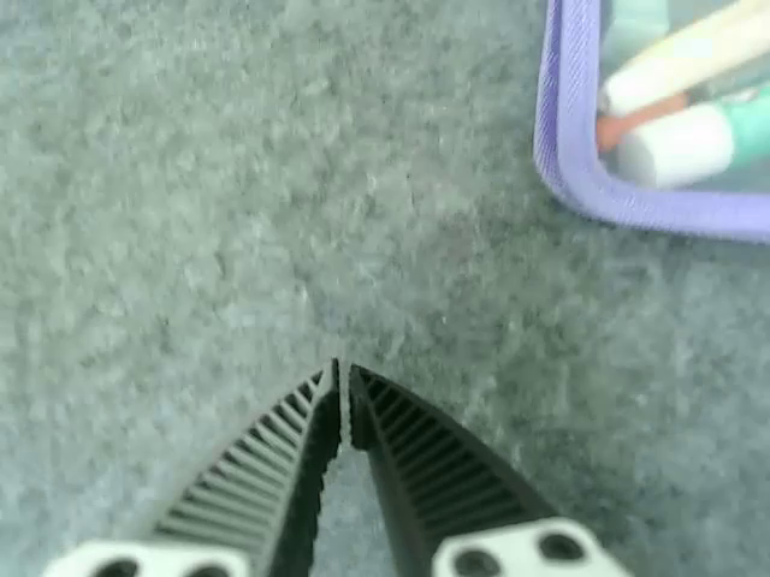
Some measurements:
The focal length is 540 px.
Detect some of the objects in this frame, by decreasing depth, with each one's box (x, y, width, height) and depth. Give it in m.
- cream plastic tube: [599, 0, 171, 115]; 0.171 m
- orange stick: [597, 94, 91, 59]; 0.168 m
- purple zippered pouch: [534, 0, 236, 243]; 0.152 m

